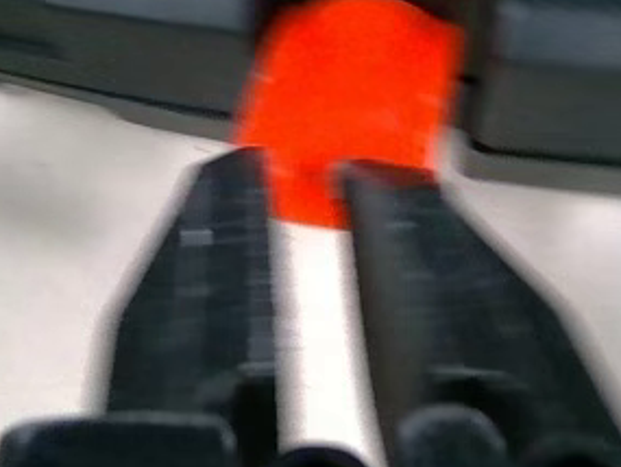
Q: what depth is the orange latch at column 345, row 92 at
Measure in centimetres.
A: 13.1cm
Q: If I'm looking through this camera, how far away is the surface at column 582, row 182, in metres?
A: 0.166m
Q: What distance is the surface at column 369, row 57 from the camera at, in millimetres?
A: 131mm
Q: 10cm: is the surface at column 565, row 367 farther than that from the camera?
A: no
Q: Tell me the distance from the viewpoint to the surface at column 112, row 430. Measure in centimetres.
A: 6.2cm
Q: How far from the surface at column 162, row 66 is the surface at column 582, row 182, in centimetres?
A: 8.1cm
